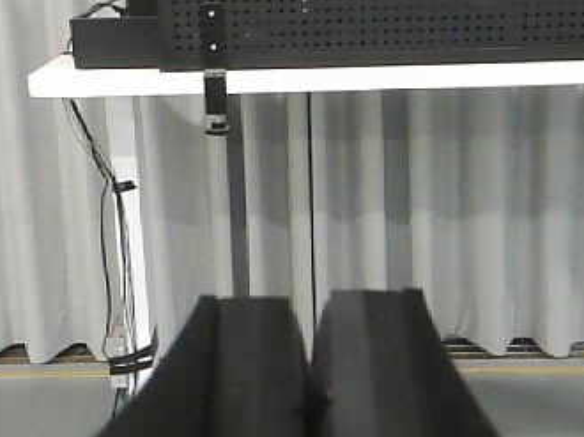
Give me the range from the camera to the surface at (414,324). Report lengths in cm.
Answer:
10.8cm.
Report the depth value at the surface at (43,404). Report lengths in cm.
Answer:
Around 198.3cm.
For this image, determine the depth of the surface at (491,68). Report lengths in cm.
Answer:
I'd say 117.0cm.
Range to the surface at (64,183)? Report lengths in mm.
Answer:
It's 2014mm away.
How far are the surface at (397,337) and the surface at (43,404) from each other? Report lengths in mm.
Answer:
Straight line: 1998mm.
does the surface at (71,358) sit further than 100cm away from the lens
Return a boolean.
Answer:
true
